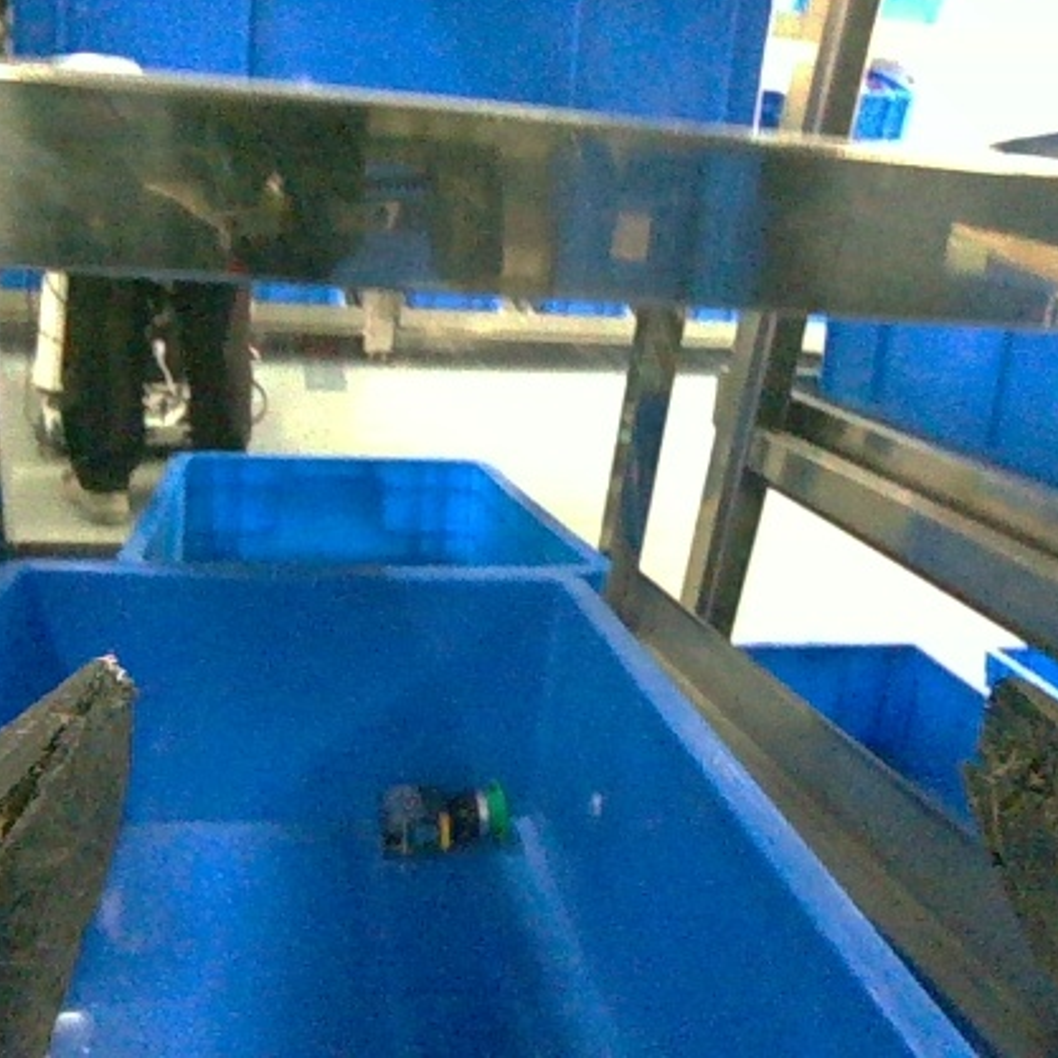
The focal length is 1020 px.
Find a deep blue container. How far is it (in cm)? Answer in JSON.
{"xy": [224, 506], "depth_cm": 102.7}
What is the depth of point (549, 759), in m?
0.623
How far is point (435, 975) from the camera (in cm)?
53.1
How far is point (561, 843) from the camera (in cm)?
59.3
